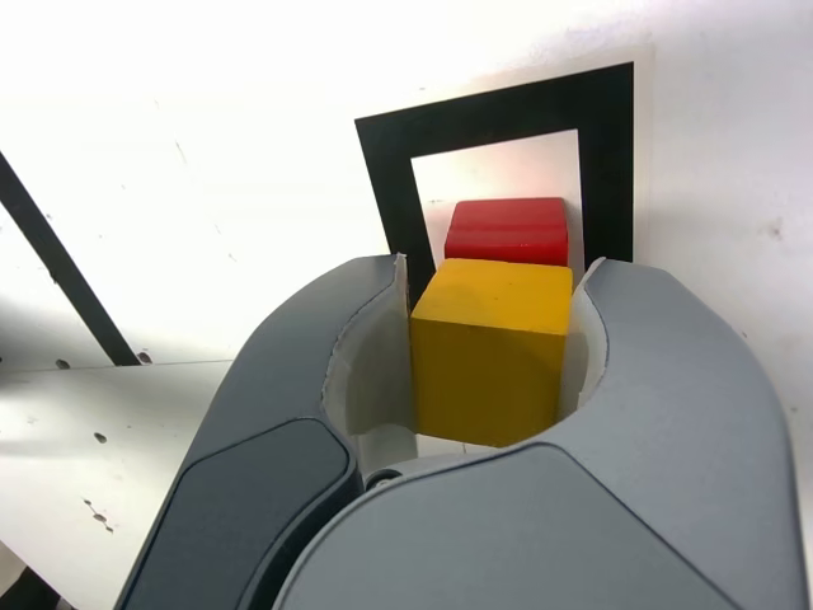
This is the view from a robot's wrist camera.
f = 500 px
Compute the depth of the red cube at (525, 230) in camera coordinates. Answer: Approximately 16.2 cm.
